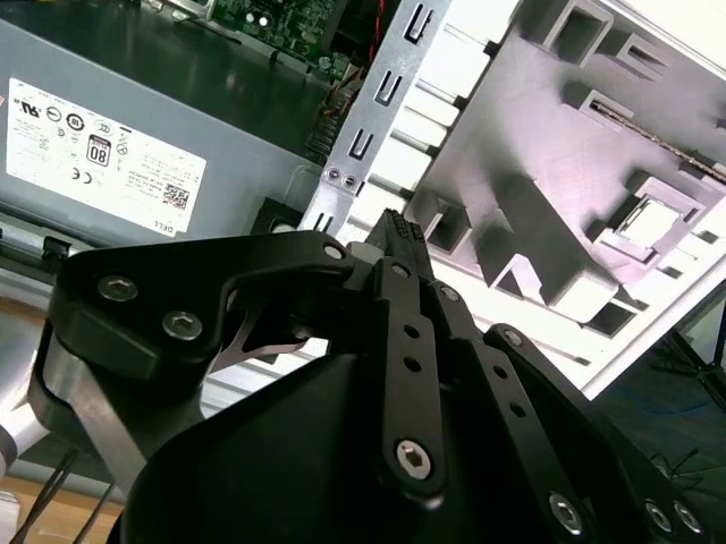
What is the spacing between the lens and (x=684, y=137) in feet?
1.069

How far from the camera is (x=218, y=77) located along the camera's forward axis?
0.220m

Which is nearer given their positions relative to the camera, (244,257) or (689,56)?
(244,257)

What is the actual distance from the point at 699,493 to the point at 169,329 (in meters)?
2.700

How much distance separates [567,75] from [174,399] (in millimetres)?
328

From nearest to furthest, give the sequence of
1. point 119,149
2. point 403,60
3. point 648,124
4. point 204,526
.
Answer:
point 204,526, point 403,60, point 119,149, point 648,124

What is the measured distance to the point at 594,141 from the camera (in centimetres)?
33.0

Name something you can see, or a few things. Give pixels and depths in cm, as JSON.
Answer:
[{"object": "tray", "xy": [533, 102], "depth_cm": 31.7}, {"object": "power supply", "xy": [171, 113], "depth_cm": 17.7}, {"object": "cpu", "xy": [657, 221], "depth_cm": 34.9}]

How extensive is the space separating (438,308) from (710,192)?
34.9cm

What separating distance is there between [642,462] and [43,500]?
1.894 feet

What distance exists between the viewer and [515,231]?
0.318m

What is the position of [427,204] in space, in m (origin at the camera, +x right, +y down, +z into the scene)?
(0.051, -0.051, 0.351)

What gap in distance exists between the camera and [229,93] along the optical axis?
0.207 metres

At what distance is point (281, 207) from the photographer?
192mm

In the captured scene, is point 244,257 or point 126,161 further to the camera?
point 126,161

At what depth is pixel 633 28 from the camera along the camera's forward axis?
11.19 inches

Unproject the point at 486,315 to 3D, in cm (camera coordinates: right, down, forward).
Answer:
(11.8, 4.4, 42.9)

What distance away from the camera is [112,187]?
193 mm
